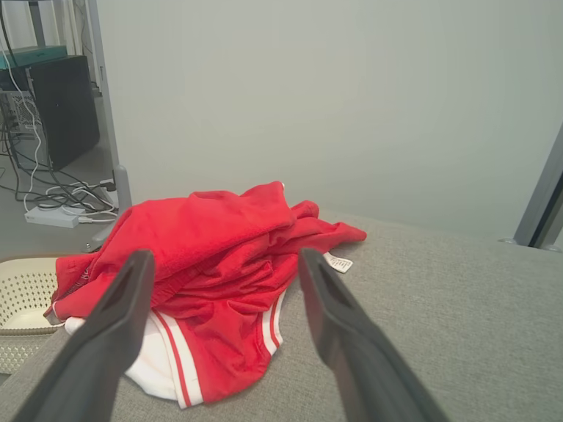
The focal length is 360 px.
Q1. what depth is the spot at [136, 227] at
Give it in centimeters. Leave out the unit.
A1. 29.9

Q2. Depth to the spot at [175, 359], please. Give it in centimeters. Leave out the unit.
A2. 25.8

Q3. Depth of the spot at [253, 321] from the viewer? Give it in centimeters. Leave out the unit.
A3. 29.1

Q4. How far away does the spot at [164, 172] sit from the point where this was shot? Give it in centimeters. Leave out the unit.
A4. 98.0

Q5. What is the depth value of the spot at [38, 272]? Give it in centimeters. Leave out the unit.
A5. 74.0

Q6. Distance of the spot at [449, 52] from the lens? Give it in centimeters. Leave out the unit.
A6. 67.1

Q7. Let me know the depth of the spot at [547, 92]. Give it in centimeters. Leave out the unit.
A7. 65.0

